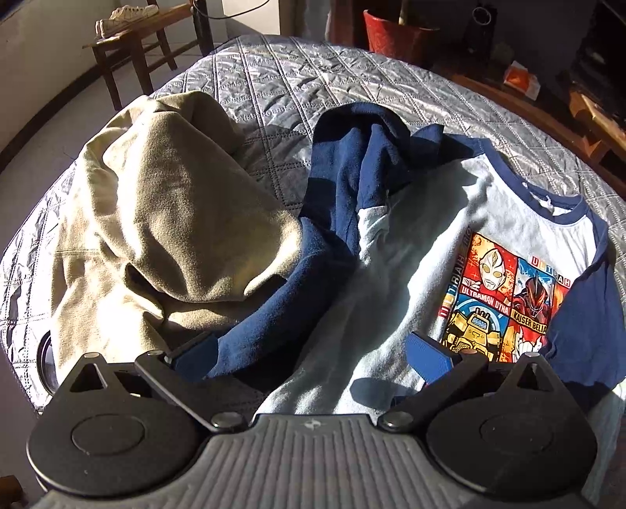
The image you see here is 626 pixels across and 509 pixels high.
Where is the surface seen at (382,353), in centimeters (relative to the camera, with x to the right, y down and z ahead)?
(4.8, 5.8, 18.5)

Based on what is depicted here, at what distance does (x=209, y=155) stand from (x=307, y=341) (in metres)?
0.160

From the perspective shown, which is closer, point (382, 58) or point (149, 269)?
point (149, 269)

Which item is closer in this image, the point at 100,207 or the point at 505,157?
the point at 100,207

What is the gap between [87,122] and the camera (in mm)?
1039

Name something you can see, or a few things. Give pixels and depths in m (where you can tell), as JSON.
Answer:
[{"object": "red pot", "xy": [395, 35], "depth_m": 0.641}, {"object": "grey quilted cover", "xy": [273, 78], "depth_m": 0.356}, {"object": "wooden bench", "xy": [133, 35]}]

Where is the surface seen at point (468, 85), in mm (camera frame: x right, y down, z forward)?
(466, -532, 645)

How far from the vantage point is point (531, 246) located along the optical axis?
22.9cm

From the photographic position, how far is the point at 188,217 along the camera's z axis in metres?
0.183

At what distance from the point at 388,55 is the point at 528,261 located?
819 millimetres

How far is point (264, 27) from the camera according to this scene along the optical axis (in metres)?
0.789

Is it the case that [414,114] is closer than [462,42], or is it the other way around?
[414,114]

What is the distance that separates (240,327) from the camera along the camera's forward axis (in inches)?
6.62

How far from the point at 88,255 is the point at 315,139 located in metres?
0.242

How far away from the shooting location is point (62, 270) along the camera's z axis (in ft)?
0.664

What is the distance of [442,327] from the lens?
0.197 metres

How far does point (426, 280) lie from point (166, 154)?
0.719 ft

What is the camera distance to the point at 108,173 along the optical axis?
8.30 inches
